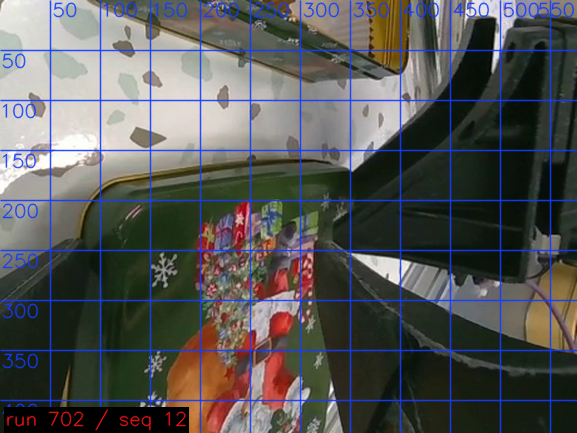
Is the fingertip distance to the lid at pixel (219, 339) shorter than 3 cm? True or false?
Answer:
False.
